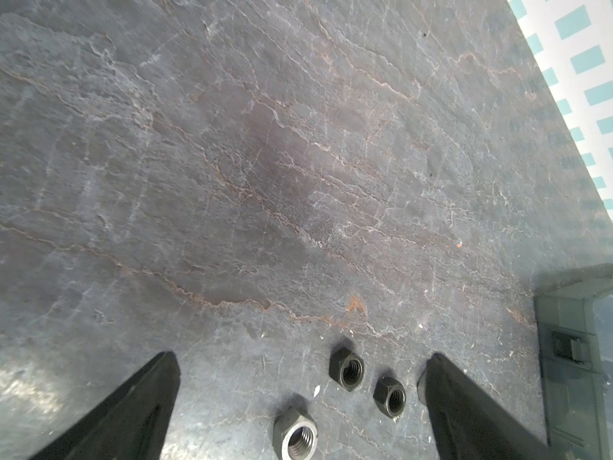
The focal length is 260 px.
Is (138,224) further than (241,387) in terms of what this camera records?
No

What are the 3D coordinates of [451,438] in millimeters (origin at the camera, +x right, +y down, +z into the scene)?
(43, 58, 79)

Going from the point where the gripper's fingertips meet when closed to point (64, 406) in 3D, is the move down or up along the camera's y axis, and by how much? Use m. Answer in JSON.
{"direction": "down", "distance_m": 0.023}

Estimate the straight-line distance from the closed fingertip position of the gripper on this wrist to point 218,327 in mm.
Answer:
66

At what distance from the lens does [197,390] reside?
0.447 ft

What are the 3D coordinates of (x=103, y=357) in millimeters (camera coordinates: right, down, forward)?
(-94, 55, 117)

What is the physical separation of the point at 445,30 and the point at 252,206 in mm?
283

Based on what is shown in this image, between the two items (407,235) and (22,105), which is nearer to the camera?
(22,105)

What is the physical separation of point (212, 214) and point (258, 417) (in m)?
0.113

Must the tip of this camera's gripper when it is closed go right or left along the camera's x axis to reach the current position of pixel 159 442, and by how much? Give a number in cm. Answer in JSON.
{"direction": "left", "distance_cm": 4.8}

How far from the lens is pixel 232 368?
0.146 meters

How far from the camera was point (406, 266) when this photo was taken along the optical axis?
0.723 feet

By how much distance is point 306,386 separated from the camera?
168 millimetres

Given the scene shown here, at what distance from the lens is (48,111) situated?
11.1 centimetres

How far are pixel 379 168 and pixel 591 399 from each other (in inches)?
13.22

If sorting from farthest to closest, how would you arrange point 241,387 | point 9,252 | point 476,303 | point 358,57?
point 476,303 → point 358,57 → point 241,387 → point 9,252

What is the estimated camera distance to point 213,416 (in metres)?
0.140

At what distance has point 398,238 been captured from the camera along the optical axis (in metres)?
0.218

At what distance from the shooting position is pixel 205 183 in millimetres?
144

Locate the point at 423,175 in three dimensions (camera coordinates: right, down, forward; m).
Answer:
(0.107, -0.047, 0.239)

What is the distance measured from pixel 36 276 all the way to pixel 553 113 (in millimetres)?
613

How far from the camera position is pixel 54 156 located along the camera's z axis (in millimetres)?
112

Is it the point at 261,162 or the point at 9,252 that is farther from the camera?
the point at 261,162

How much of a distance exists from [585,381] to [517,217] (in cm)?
17.6

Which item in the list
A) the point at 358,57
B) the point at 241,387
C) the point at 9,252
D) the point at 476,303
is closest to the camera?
the point at 9,252

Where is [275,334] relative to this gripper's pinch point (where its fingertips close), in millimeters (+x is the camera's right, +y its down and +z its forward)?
(-16, 12, 64)

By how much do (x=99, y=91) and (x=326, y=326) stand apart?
0.180 meters
